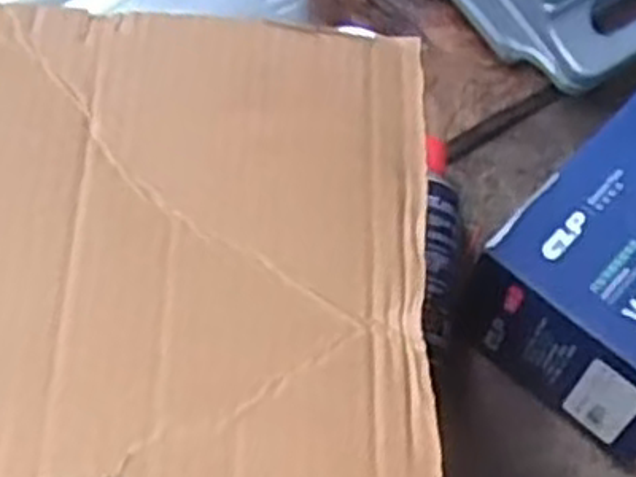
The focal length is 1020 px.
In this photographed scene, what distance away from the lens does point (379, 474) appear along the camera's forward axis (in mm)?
384

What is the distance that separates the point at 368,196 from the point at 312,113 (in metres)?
0.047

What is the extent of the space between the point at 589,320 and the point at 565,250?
49 mm

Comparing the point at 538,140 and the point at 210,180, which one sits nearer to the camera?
the point at 210,180

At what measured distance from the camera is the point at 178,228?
0.422 metres

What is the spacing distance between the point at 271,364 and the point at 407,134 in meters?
0.130

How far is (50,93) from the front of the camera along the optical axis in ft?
1.459

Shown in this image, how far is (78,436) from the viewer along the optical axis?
1.220 feet

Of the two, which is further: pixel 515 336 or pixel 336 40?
pixel 515 336

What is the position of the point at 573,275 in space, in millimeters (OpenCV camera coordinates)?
(161, 24, 639)

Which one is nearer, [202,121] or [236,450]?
[236,450]

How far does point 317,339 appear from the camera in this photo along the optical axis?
0.409m

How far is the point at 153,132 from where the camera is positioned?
0.440 metres

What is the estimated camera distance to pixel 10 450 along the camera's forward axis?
36.5cm

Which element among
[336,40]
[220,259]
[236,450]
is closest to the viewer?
[236,450]

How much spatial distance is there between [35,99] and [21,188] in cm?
4.4

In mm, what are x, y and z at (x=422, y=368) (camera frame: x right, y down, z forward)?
(42, 52, 409)

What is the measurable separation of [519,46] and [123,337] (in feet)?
1.677

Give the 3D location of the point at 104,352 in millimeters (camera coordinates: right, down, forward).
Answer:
(-82, 44, 393)

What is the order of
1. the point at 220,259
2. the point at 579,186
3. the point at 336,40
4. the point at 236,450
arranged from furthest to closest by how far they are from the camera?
the point at 579,186 → the point at 336,40 → the point at 220,259 → the point at 236,450

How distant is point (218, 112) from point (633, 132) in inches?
14.14

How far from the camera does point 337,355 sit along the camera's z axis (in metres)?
0.406

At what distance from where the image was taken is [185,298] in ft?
1.343
